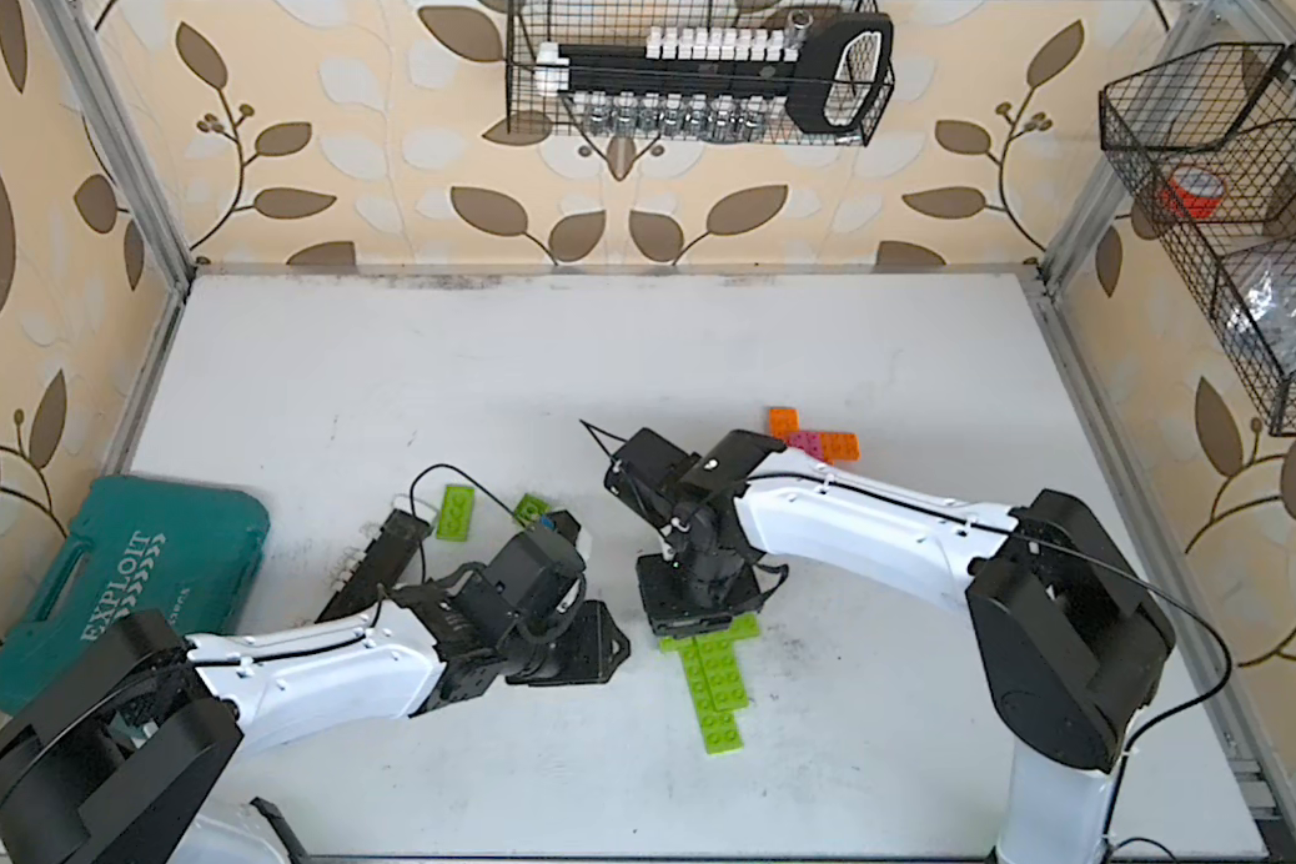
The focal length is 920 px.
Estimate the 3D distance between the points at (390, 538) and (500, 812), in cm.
29.3
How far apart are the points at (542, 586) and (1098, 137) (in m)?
0.70
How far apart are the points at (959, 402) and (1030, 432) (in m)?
0.08
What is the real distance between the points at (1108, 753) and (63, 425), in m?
1.00
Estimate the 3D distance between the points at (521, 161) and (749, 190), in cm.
29.3
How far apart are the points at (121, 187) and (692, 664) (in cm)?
87.1
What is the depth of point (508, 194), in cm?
117.2
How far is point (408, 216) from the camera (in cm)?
119.7
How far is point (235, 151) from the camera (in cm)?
112.2
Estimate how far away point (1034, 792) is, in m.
0.58
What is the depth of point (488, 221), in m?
1.21
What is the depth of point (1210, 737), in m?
0.85
